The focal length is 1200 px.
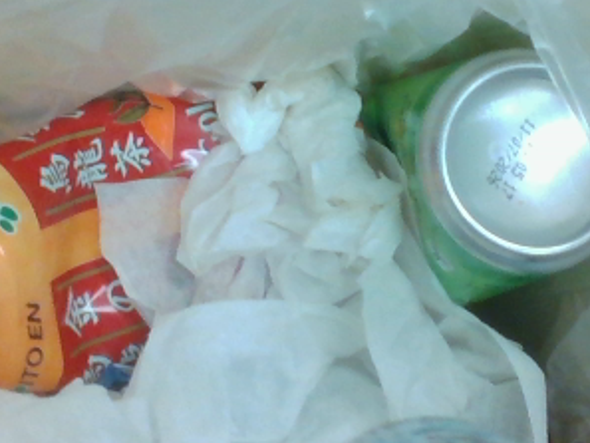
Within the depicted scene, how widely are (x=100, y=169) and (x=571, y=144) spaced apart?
14.2 cm

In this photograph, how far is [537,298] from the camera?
413 millimetres

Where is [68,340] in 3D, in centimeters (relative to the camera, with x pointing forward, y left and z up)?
(36.2, 6.7, -3.5)

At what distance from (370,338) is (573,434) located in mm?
115

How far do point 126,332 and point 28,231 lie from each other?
0.148 ft

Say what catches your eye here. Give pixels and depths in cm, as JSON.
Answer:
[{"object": "crumpled paper", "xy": [281, 324], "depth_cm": 34.8}]

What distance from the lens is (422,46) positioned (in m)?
0.328

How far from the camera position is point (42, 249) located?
0.357 metres

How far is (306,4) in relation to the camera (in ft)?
0.981

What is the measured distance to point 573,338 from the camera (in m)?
0.404

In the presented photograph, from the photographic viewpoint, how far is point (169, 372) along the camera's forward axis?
34.1 cm

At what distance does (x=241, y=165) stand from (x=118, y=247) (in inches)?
1.80

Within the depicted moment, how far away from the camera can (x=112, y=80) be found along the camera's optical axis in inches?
13.53

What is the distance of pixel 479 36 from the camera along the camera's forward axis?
35.1 cm

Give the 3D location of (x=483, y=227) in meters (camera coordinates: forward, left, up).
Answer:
(0.333, -0.052, -0.002)
